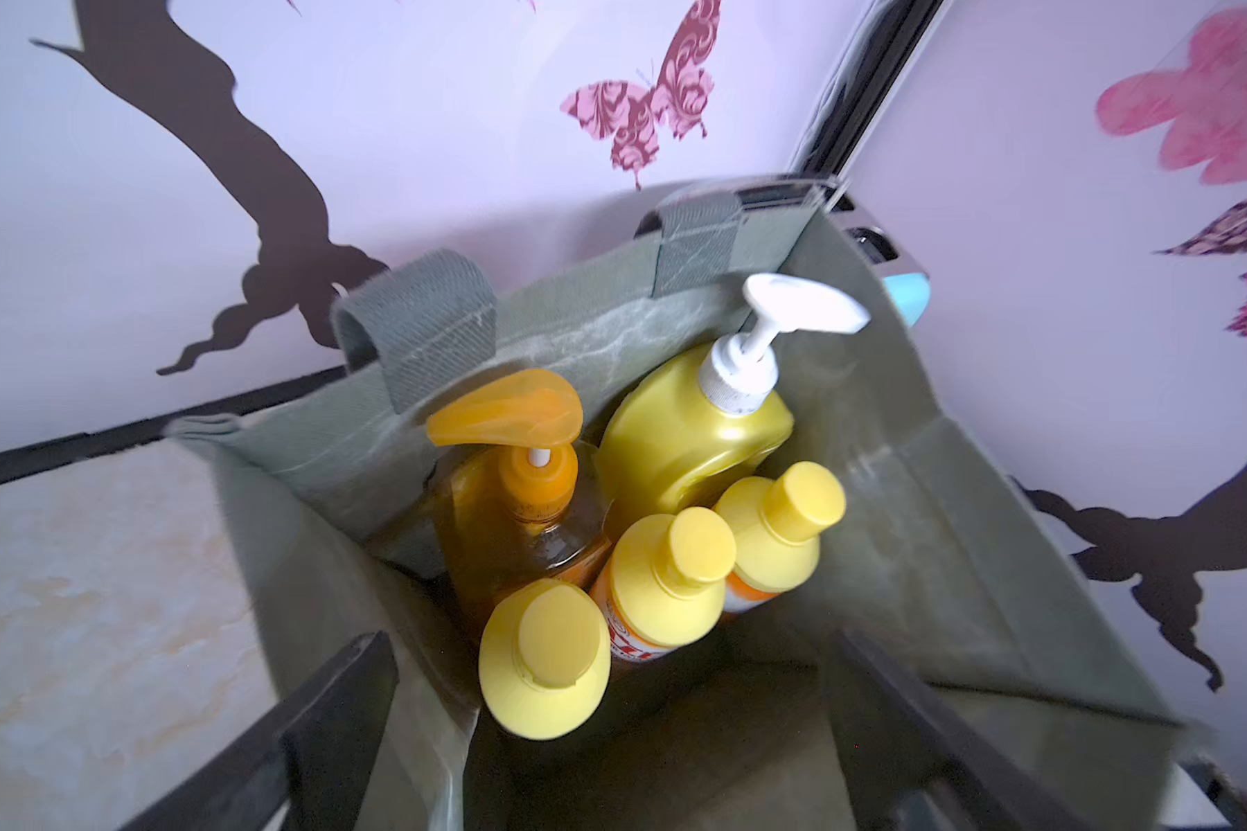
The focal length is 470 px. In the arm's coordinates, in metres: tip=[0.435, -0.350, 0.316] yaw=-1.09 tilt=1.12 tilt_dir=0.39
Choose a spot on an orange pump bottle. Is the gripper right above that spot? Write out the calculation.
Orange pump bottle: at (509, 518)
Where the gripper would land: (559, 708)
Error right in the picture ≈ -0.026 m
Error up in the picture ≈ 0.072 m
Picture right, in the arm's axes = (cos(yaw), sin(yaw)) = (cos(-1.09), sin(-1.09)) = (0.462, -0.887)
Picture up, in the arm's axes = (-sin(yaw), cos(yaw)) = (0.887, 0.462)
Move = error right × picture right + error up × picture up = -0.026 × (0.462, -0.887) + 0.072 × (0.887, 0.462) = (0.052, 0.056) m
Target = tip + move = (0.435, -0.350) + (0.052, 0.056) = (0.487, -0.294) m
Length of the move = √(0.052² + 0.056²) = 0.076 m
Lined up (within 0.02 m)? 0.076 ≥ 0.02, so no
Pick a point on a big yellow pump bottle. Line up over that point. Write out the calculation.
Big yellow pump bottle: at (691, 432)
Where the gripper would land: (559, 708)
Error right in the picture ≈ 0.063 m
Error up in the picture ≈ 0.117 m
Picture right, in the arm's axes = (cos(yaw), sin(yaw)) = (cos(-1.09), sin(-1.09)) = (0.462, -0.887)
Picture up, in the arm's axes = (-sin(yaw), cos(yaw)) = (0.887, 0.462)
Move = error right × picture right + error up × picture up = 0.063 × (0.462, -0.887) + 0.117 × (0.887, 0.462) = (0.133, -0.002) m
Target = tip + move = (0.435, -0.350) + (0.133, -0.002) = (0.568, -0.352) m
Length of the move = √(0.133² + (-0.002)²) = 0.133 m
Already lined up (within 0.02 m)? 0.133 ≥ 0.02, so no
